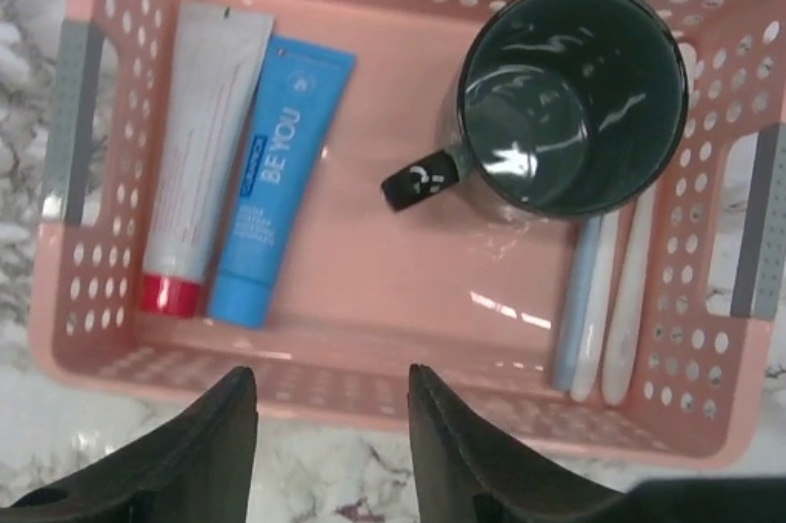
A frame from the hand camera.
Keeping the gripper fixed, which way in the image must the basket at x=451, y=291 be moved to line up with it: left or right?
left
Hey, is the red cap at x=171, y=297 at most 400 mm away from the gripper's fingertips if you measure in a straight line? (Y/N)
Y
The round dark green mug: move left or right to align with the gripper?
left
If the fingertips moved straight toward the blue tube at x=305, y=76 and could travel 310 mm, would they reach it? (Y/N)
Y
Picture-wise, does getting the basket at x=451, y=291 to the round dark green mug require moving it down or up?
up
